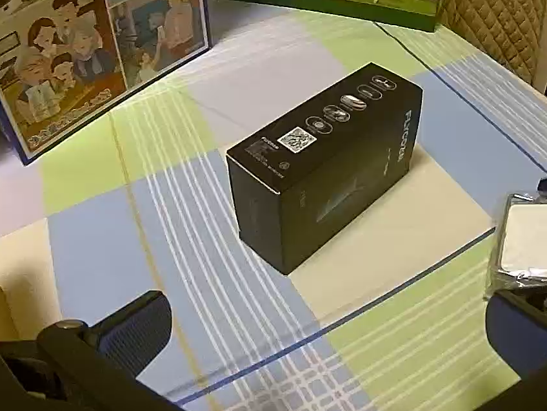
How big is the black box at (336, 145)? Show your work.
True span: about 14.7 cm
Edges: (237, 230), (412, 82)
Span in pixels = sqrt((412 - 237)^2 + (230 - 82)^2) = 229 px
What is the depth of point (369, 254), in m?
0.311
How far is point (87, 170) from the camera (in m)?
0.353
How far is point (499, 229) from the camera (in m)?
0.302
